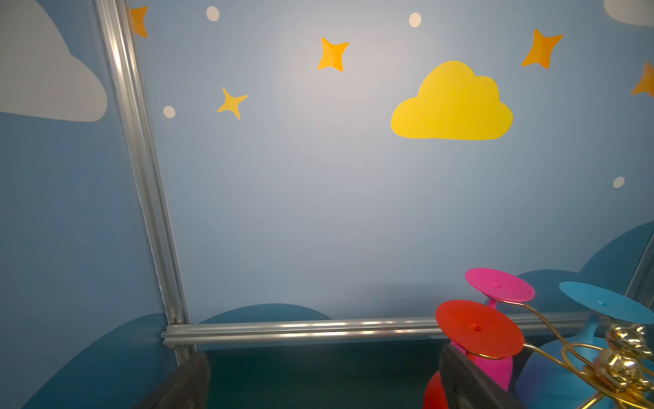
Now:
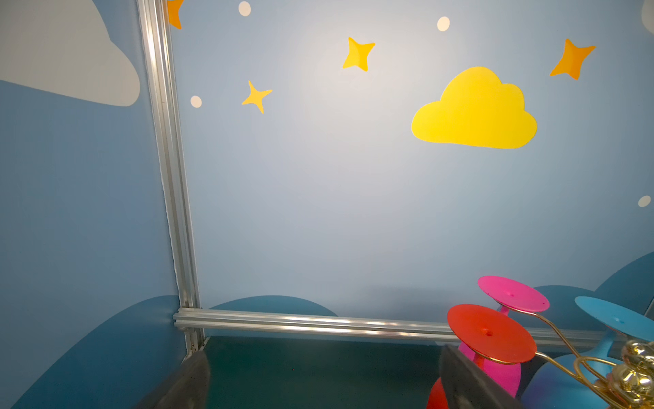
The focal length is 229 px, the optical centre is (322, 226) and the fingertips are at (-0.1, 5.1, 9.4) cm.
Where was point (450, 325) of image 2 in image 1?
[439, 324]
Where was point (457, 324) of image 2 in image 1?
[445, 322]
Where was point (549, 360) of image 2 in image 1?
[537, 351]
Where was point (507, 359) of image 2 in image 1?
[496, 354]
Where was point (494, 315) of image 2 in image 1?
[482, 309]
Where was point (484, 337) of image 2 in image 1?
[473, 333]
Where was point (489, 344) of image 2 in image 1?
[478, 340]
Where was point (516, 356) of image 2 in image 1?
[505, 350]
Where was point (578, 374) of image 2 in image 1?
[565, 362]
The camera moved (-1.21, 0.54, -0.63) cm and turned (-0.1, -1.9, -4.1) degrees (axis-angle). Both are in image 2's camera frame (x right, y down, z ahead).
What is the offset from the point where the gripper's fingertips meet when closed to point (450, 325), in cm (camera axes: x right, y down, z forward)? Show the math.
Same point in image 1: (439, 324)
Lens distortion: small, but non-square pixels can throw off triangulation
Depth ~ 22.9 cm
Right of the camera ~ 12.8 cm
Down from the camera ~ 9.1 cm
Offset = (right, down, depth) - fingertips = (12.8, 9.1, 22.9) - (-0.1, 5.1, 9.4) = (12.9, 4.0, 13.5) cm
Is that point where the fingertips would close? no
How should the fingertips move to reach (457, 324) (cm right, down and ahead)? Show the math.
Same point in image 1: (445, 322)
Lens distortion: small
Corrected for the turn = (445, 322) rotated by (0.1, 1.9, 4.1) degrees = (448, 332)
Shift in x = 448 - 457 = -9 px, too small to triangulate
Depth ~ 23.0 cm
Right of the camera ~ 13.6 cm
Down from the camera ~ 9.0 cm
Offset = (right, down, depth) - fingertips = (13.6, 9.0, 23.0) - (-0.1, 5.1, 9.4) = (13.7, 3.9, 13.6) cm
Is that point where the fingertips would close? no
